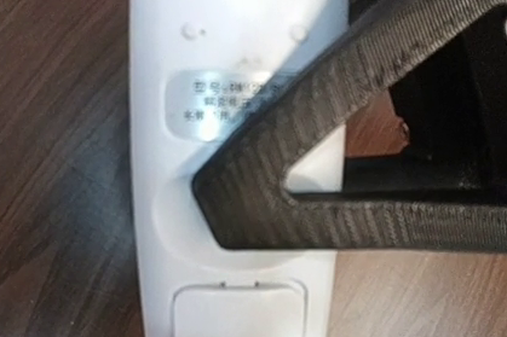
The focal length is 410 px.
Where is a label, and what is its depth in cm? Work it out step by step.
Location: (207, 102)
Edge pixels: (230, 73), (230, 133)
Size in pixels = 133 - 73 = 60 px
True size ≈ 1.0 cm
Depth = focal length * true size / size in pixels = 410 * 1.0 / 60 = 6.8 cm
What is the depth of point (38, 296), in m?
0.173
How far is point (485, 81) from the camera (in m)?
0.063
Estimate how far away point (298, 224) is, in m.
0.068
